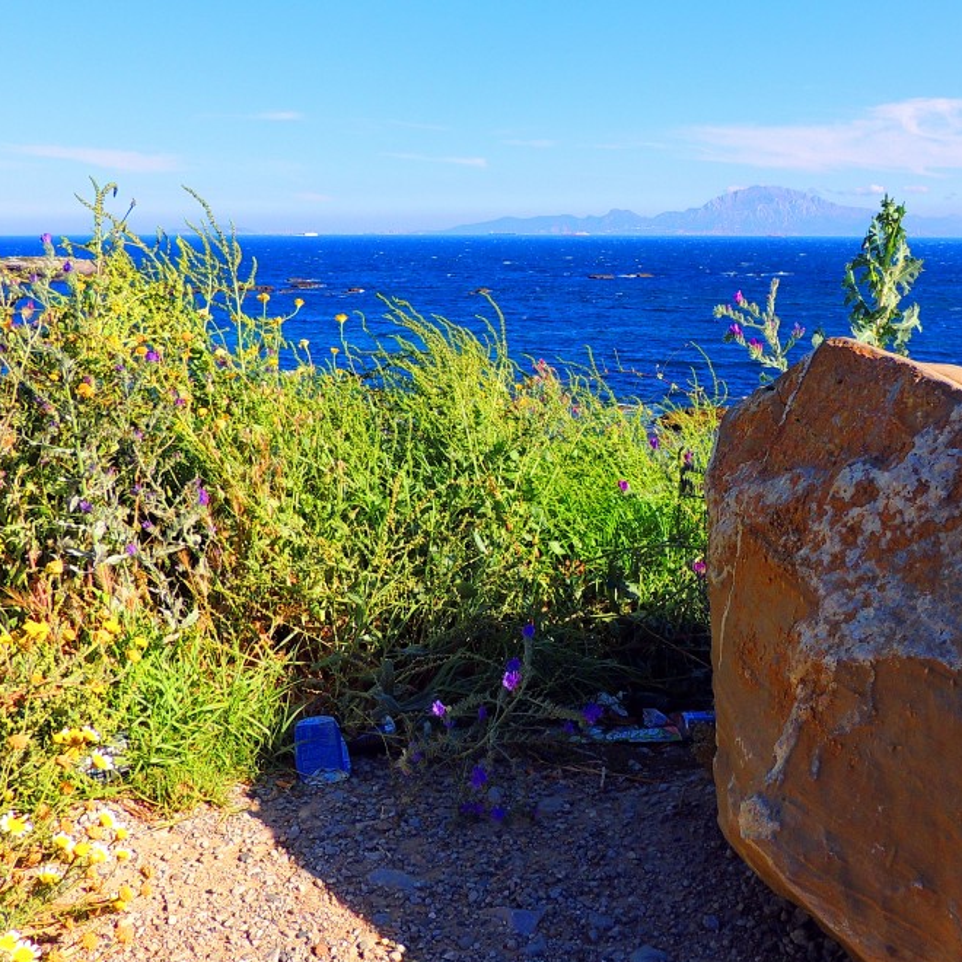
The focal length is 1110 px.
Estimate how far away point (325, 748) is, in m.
3.703
